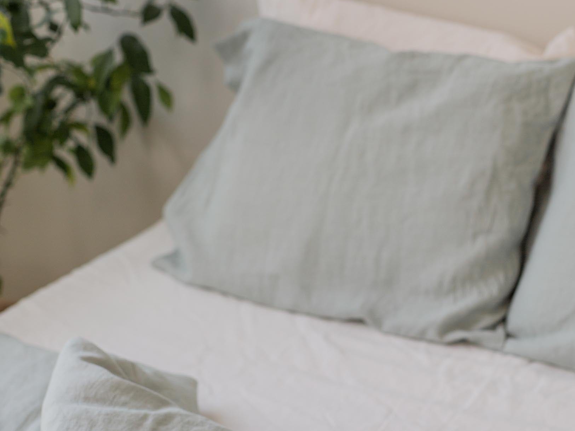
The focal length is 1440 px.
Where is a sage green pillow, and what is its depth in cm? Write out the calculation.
Pixel: (367, 182)
Edges: (170, 201), (539, 169)
Apparent size = √((539 - 170)² + (201 - 169)²) = 370 px
Actual size ≈ 60.2 cm
Distance from the camera = focal length · actual size / apparent size = 1440 · 60.2 / 370 = 234.3 cm
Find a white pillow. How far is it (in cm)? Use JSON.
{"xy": [392, 25], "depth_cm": 256.2}
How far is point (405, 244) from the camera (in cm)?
229.3
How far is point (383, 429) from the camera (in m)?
2.065
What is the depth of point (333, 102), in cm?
239.0
